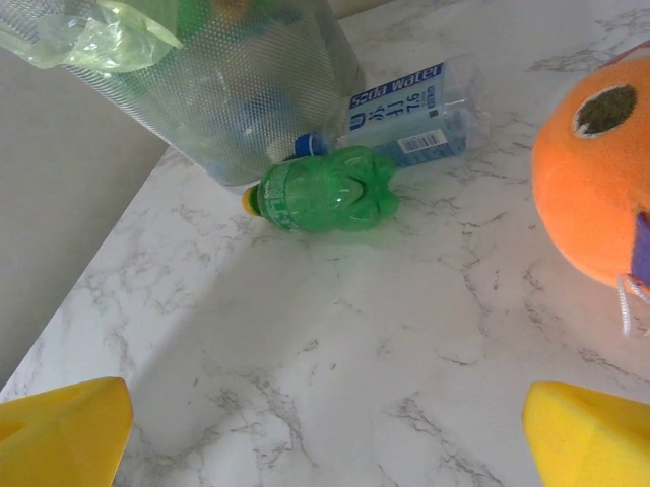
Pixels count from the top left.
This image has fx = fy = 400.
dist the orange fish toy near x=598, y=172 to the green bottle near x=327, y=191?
~167 mm
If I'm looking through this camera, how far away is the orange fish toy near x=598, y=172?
~147 mm
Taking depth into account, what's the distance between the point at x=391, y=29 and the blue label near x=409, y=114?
~242 mm
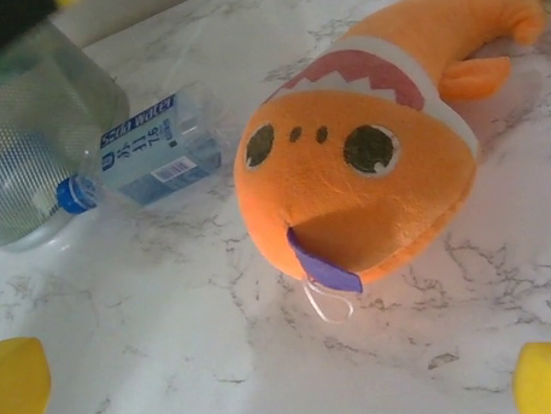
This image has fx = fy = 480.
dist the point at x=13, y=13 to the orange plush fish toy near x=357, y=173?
~142 mm
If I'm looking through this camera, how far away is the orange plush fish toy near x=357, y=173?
~195 mm
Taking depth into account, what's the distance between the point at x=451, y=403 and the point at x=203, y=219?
~208 mm
